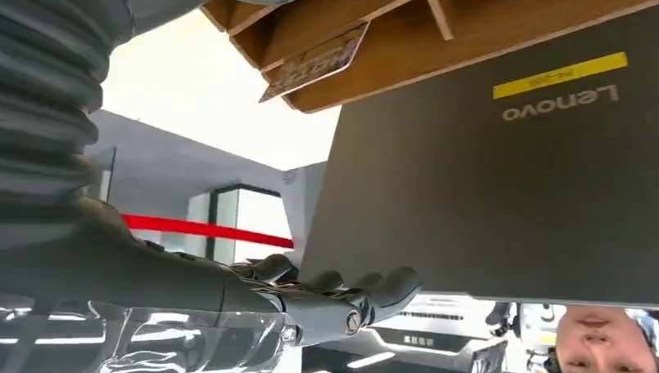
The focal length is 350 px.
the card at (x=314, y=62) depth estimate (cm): 15.6
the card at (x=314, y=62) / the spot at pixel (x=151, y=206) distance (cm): 295.8
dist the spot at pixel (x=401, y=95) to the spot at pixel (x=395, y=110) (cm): 1.4
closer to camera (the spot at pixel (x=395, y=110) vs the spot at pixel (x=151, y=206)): spot at pixel (x=395, y=110)
